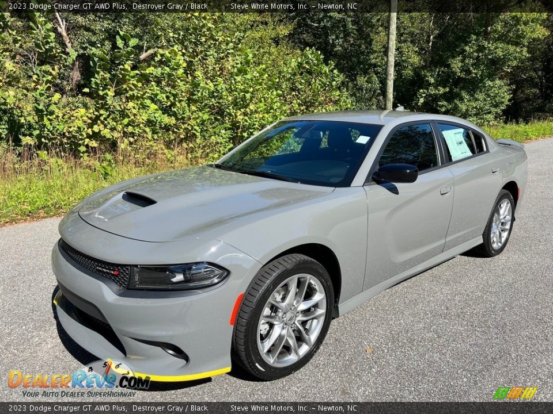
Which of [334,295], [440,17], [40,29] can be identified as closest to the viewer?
[334,295]

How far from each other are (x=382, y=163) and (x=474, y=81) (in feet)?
87.9

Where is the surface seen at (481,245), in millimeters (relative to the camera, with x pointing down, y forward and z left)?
(390, 4668, -2093)

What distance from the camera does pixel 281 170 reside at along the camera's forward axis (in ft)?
11.8

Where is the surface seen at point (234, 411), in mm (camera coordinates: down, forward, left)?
(1111, 2479, 226)

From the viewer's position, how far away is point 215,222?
2.62m

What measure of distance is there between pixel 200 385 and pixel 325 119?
8.17ft

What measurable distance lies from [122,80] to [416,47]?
1096 inches

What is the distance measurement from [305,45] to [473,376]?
3096cm

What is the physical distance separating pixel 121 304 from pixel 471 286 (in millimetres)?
3066

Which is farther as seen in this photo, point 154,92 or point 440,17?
point 440,17

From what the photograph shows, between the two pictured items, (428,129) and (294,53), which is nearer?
(428,129)

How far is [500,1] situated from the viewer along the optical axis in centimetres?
2766

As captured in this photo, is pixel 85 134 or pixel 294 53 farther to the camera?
pixel 294 53

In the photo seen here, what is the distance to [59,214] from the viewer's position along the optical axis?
612 centimetres

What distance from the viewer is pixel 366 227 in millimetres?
3137

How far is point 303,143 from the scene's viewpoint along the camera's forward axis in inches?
153

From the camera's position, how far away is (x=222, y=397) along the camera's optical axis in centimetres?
258

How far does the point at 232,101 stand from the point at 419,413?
778 cm

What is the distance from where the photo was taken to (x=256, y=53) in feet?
39.7

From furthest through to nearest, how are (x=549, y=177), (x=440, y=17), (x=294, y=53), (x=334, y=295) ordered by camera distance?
(x=440, y=17) → (x=294, y=53) → (x=549, y=177) → (x=334, y=295)

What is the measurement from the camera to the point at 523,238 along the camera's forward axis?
17.6 feet

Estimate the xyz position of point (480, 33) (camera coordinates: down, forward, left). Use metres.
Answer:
(-10.27, 27.08, -12.04)
